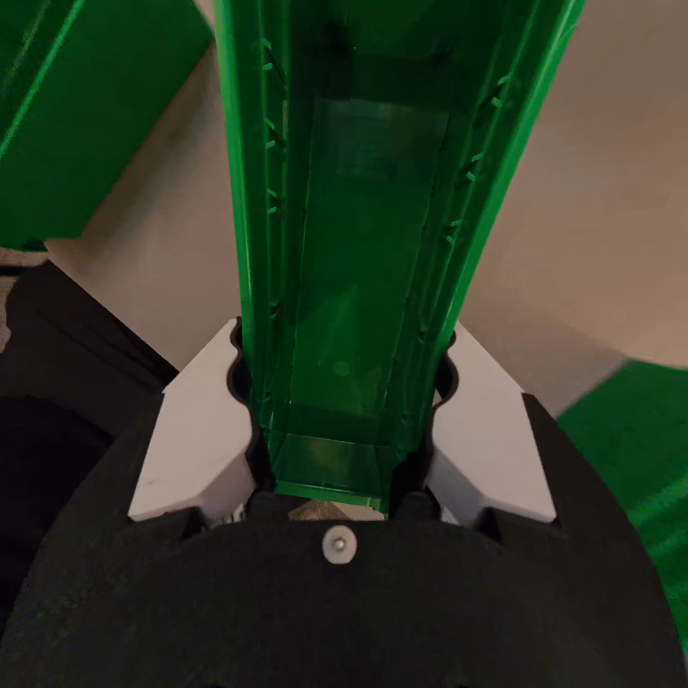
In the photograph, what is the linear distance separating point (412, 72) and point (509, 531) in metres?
0.20

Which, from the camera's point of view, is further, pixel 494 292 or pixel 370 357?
pixel 494 292

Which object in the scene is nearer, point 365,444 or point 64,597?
point 64,597

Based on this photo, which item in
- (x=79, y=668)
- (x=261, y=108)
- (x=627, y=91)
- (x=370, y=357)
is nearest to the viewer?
(x=79, y=668)

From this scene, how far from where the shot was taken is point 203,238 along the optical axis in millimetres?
319

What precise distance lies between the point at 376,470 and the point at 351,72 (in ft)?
0.78

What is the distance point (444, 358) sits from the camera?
4.03 inches

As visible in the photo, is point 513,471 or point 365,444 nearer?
point 513,471

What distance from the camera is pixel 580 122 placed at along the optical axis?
0.795 feet

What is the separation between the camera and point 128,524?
56 millimetres

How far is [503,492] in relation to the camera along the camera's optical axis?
6.1cm

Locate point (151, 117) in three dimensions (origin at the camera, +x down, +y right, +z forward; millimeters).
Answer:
(-225, -192, 290)

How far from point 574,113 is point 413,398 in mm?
286

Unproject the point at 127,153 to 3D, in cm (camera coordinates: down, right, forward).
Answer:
(-19.7, -22.5, 30.2)

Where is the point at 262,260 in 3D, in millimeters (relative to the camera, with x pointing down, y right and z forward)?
(-33, -33, 117)

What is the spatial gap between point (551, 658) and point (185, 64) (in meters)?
0.42

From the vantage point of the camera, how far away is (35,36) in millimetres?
248

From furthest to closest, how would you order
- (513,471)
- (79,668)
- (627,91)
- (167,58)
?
(167,58) → (627,91) → (513,471) → (79,668)

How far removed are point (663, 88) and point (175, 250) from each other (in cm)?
46.1

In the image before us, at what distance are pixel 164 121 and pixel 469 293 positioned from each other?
14.01 inches

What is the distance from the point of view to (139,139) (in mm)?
300

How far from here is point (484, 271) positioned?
11.05 inches

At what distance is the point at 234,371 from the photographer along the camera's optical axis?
9.5 centimetres
